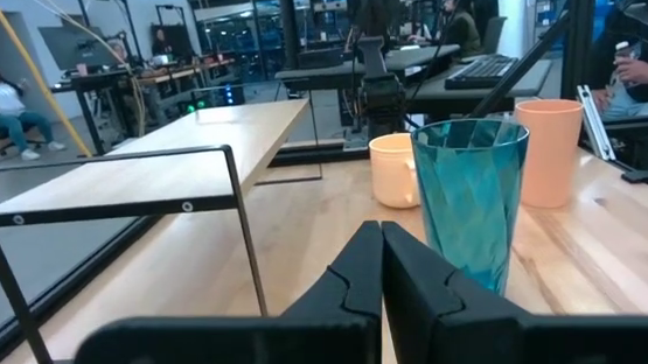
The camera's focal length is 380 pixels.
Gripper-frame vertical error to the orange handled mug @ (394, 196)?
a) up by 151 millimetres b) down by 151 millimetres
b
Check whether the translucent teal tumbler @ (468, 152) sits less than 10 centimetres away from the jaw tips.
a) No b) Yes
a
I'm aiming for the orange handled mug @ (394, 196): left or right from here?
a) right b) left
a
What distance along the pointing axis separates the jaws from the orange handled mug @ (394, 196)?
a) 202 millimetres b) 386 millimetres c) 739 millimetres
b
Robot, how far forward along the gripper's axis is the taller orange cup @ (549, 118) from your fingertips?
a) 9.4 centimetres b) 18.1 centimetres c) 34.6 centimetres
c
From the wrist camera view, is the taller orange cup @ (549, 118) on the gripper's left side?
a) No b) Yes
a
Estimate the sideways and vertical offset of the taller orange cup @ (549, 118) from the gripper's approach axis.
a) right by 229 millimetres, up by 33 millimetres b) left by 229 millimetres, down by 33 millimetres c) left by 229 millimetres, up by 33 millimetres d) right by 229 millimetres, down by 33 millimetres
d
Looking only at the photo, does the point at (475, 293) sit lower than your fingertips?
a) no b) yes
b
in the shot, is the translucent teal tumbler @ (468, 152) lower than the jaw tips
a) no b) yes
a
